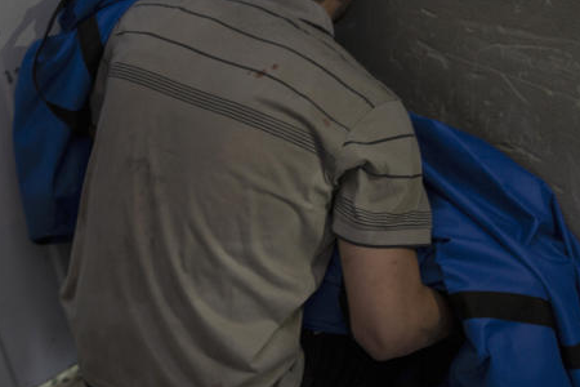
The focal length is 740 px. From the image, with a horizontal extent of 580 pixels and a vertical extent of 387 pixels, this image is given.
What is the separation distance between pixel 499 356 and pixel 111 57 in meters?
0.84

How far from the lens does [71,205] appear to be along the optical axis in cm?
159

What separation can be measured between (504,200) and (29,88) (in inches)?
37.8

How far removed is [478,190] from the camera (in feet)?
4.42

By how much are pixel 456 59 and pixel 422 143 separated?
0.56 feet

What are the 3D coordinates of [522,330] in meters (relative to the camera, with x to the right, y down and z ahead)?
(0.39, 0.23, 1.22)

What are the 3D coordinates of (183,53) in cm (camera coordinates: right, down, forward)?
(-17, -22, 116)

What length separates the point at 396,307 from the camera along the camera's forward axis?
3.89ft

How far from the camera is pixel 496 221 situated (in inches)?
51.6

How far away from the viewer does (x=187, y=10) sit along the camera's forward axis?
123cm

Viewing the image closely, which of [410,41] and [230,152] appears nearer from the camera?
[230,152]

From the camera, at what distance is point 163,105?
1152 millimetres

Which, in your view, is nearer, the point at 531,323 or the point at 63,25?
the point at 531,323

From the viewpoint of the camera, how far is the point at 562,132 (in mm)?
1292

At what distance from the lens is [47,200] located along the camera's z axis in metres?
1.57

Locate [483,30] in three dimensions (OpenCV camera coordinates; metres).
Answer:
(0.34, -0.29, 1.31)

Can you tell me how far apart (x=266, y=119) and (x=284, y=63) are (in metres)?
0.09

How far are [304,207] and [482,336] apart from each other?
0.37 metres

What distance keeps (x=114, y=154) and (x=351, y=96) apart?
0.40 metres

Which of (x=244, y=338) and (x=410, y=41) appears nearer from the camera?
(x=244, y=338)

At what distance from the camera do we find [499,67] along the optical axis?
1323 millimetres
